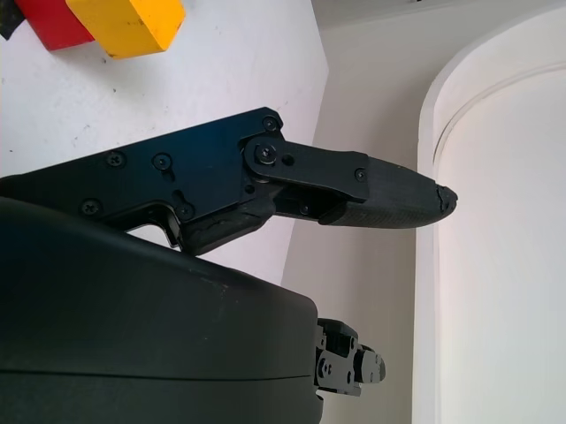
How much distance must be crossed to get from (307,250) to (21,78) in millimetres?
870

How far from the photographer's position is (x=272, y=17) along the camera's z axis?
0.62 m

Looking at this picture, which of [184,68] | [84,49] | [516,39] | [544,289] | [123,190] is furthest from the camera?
[516,39]

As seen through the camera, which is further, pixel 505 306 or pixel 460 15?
pixel 460 15

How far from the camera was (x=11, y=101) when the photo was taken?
0.24 meters

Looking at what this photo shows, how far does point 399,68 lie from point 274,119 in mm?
1207

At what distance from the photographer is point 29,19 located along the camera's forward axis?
0.802 ft

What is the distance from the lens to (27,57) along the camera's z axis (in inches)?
9.73

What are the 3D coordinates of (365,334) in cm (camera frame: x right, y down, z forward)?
(19.6, 31.5, 89.8)

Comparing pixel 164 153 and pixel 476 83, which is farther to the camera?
pixel 476 83

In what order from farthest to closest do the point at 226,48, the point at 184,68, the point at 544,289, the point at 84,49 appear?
the point at 544,289
the point at 226,48
the point at 184,68
the point at 84,49

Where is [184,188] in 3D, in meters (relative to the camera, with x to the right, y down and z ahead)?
(-0.025, -0.006, 0.081)

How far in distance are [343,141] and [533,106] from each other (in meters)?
0.55

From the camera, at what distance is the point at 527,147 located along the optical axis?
0.94 metres

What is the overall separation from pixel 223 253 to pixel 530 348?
68.7cm

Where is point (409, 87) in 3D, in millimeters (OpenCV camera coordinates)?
(386, -406, 1114)

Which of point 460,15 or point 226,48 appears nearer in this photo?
point 226,48

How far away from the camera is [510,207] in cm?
88.7

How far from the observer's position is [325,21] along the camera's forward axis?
4.226ft

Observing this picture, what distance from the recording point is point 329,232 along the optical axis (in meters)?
1.05

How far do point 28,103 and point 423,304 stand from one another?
695 mm

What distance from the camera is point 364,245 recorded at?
99.8cm

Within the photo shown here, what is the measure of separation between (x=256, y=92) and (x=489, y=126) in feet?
2.55
